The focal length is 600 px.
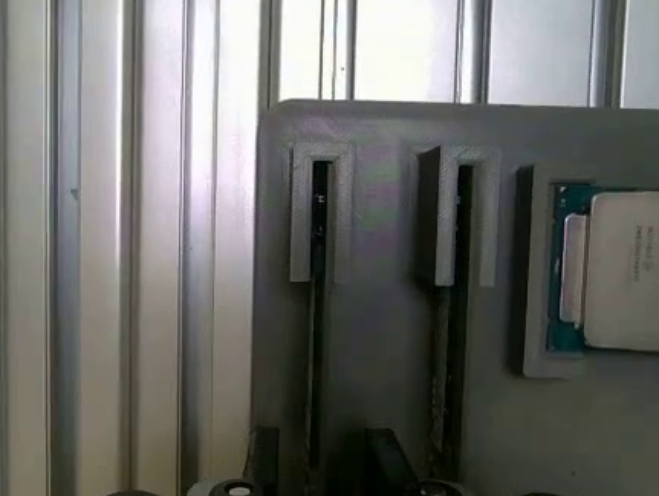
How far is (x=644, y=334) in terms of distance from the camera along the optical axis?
168 mm

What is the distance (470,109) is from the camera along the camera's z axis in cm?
17.6

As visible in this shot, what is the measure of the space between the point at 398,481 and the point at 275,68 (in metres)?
0.12

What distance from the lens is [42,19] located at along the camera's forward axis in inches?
6.79

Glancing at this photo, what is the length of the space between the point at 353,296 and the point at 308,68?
0.07 m

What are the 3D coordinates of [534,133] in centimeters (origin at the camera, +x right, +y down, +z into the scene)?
(5.8, -3.2, 17.7)

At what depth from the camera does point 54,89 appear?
17.5 centimetres

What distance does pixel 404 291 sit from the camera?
17.5cm

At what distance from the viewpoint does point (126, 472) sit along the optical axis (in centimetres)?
17.8

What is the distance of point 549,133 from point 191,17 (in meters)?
0.11

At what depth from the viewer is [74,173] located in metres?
0.18

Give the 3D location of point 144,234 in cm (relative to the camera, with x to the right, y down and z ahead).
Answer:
(-5.6, -0.4, 17.7)

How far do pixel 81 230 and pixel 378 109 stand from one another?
0.09 meters

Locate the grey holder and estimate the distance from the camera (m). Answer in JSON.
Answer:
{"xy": [384, 273], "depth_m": 0.174}

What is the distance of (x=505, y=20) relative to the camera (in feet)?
0.60
